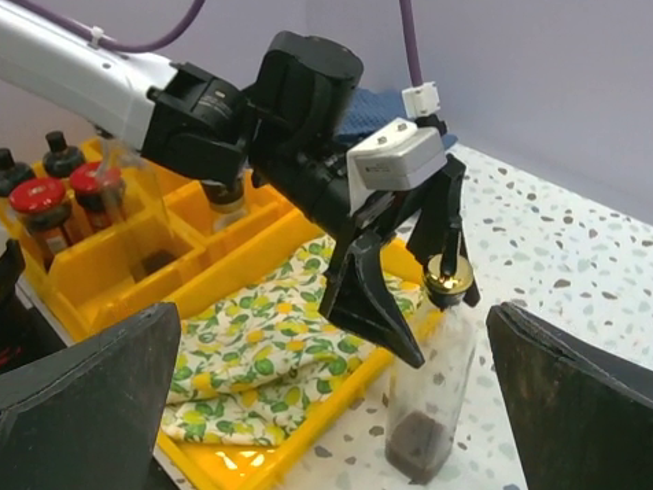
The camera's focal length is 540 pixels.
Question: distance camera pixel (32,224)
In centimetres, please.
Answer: 67.8

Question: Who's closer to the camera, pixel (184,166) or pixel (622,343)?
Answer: pixel (184,166)

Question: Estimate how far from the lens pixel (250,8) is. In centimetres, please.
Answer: 104.7

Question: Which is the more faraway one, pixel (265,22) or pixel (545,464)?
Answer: pixel (265,22)

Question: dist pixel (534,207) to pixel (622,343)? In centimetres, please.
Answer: 26.2

